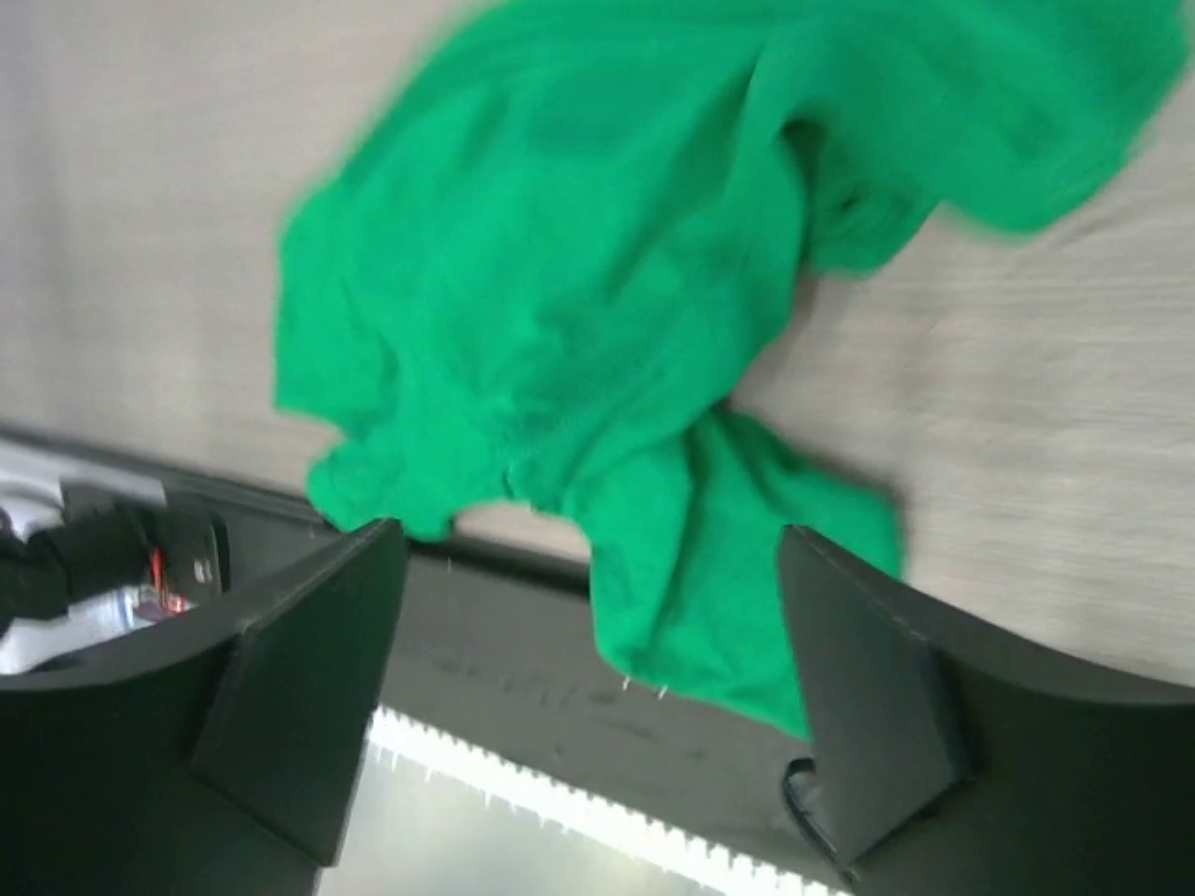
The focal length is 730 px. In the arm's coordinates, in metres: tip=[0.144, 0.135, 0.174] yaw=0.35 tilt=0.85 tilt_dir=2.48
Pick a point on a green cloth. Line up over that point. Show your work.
Green cloth: at (536, 279)
Going straight down, the gripper lands at: (800, 433)
Gap right in the picture ≈ -0.084 m
Gap up in the picture ≈ 0.056 m
Picture right, in the arm's axes = (cos(yaw), sin(yaw)) = (cos(0.35), sin(0.35)) = (0.939, 0.343)
Picture up, in the arm's axes = (-sin(yaw), cos(yaw)) = (-0.343, 0.939)
Move = gap right * picture right + gap up * picture up = -0.084 * (0.939, 0.343) + 0.056 * (-0.343, 0.939) = (-0.098, 0.024) m
New position = tip + move = (0.144, 0.135) + (-0.098, 0.024) = (0.046, 0.159) m
Distance to move = sqrt((-0.098)^2 + 0.024^2) = 0.101 m
Lined up before the move (within 0.02 m)? 0.101 >= 0.02, so no
